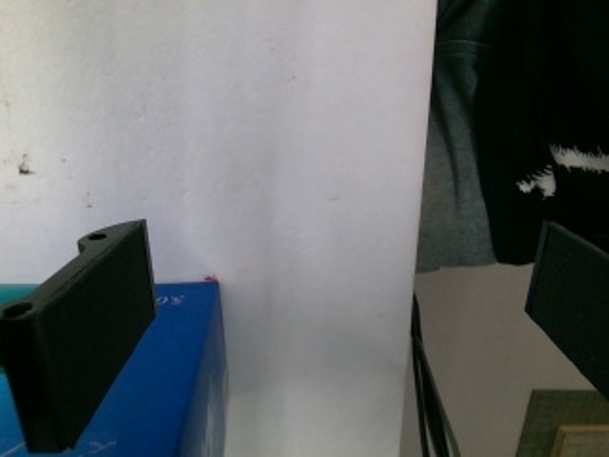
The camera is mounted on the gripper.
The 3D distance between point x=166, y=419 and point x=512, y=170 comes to 35 cm.
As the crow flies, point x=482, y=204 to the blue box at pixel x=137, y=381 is 34 cm.
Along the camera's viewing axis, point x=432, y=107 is 39 cm out.
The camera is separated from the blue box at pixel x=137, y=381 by 19 cm.
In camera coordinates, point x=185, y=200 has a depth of 28 cm.
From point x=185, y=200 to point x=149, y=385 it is 13 cm.
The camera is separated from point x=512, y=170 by 38 cm.
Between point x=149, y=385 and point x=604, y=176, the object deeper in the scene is point x=604, y=176.
